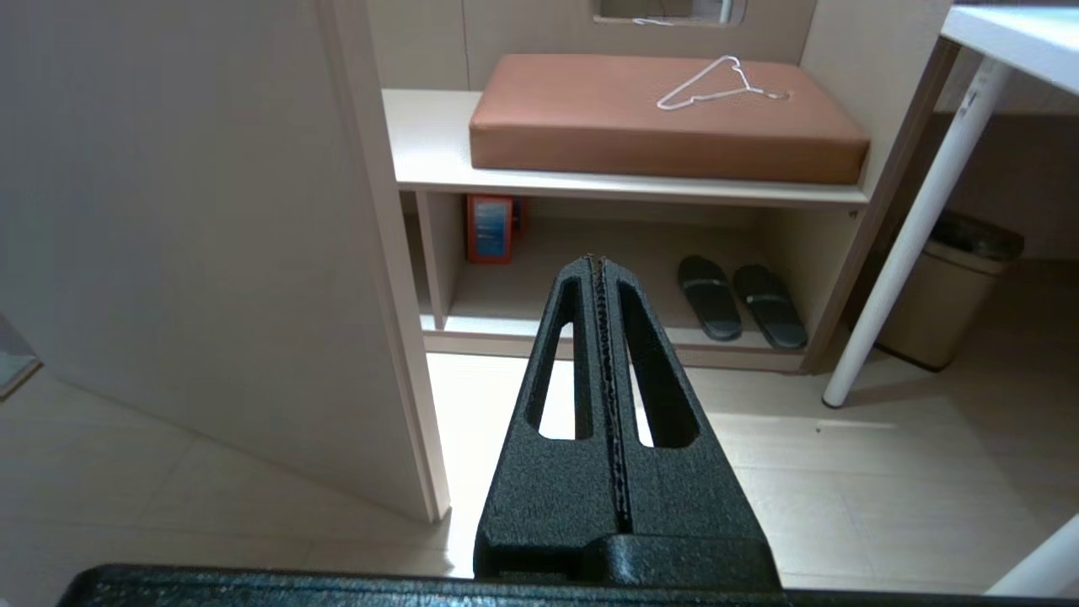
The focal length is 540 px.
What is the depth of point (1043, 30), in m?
0.597
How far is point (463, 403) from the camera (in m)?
1.088
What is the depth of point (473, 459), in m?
0.996
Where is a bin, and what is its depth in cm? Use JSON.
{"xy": [972, 249], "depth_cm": 101.6}
